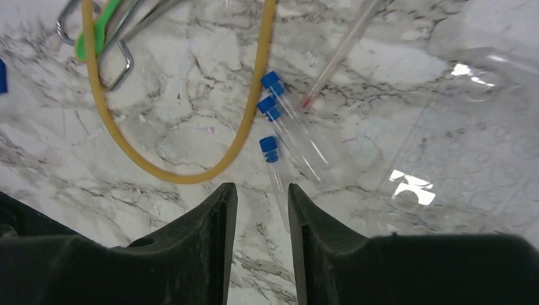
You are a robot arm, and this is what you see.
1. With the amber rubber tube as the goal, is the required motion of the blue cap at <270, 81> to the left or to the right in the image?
left
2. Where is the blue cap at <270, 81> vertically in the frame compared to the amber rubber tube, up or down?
up
